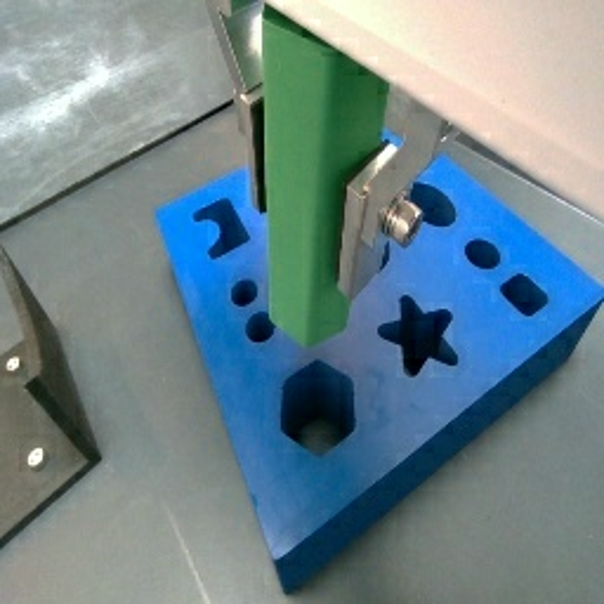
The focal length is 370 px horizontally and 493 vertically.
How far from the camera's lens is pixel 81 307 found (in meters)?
0.320

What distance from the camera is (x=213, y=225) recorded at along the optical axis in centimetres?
28.4

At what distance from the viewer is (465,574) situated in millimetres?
194

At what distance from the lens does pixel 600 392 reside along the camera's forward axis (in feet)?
0.791

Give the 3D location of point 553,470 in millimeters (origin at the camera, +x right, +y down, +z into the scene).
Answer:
(155, 76, 218)

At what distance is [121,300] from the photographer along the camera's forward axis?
0.321 m

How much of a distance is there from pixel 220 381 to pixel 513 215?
22.1 centimetres

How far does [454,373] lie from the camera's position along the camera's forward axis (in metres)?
0.201

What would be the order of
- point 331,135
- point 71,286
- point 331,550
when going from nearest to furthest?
point 331,135 < point 331,550 < point 71,286

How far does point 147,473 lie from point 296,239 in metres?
0.175

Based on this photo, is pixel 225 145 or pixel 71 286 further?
pixel 225 145

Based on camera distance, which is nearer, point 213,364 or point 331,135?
point 331,135

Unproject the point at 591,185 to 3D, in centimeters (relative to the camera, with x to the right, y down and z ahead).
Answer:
(4.9, -1.4, 6.0)

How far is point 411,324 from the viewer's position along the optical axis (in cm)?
23.9

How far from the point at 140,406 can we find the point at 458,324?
0.718ft

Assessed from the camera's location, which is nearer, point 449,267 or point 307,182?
point 307,182

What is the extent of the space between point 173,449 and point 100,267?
6.89 inches

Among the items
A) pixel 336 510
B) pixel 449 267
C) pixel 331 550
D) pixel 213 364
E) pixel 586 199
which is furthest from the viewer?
pixel 449 267

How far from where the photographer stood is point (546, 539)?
20.0 centimetres

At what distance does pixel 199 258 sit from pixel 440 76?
0.219 metres

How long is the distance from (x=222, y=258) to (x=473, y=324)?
167 mm

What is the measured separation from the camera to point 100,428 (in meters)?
0.257

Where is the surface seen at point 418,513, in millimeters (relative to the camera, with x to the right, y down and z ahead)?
(72, 92, 212)
